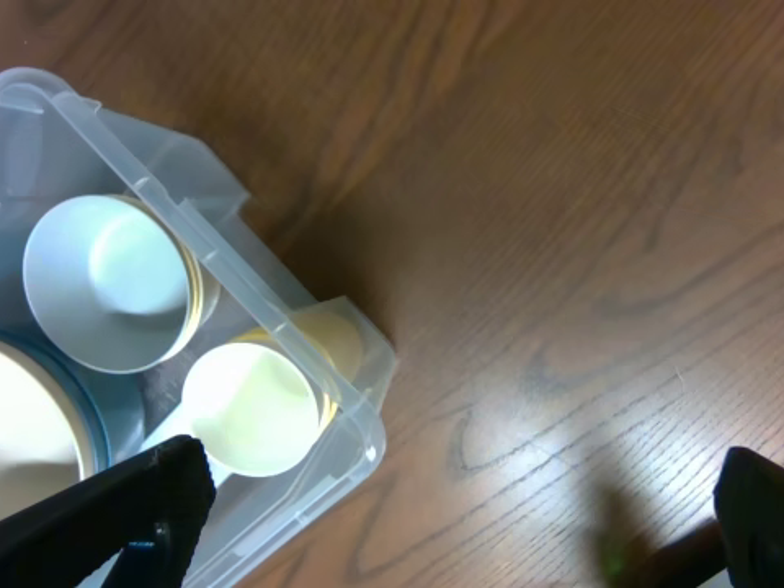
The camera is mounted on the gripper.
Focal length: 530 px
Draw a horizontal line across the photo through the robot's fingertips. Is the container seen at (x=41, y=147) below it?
no

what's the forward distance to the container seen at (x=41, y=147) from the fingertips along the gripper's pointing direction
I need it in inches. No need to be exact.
about 10 inches

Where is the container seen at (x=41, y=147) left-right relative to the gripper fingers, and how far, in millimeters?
left by 246 millimeters

